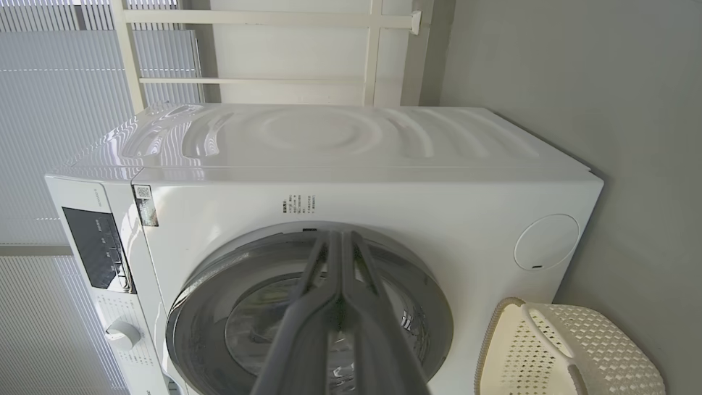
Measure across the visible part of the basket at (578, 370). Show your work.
Real span ≈ 26.4 cm
Opposite edges: (477, 370), (657, 370)
Span in the image = 657 - 477 = 180 px
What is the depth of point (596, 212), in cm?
52.0
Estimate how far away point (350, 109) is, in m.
0.721
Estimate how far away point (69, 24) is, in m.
1.070
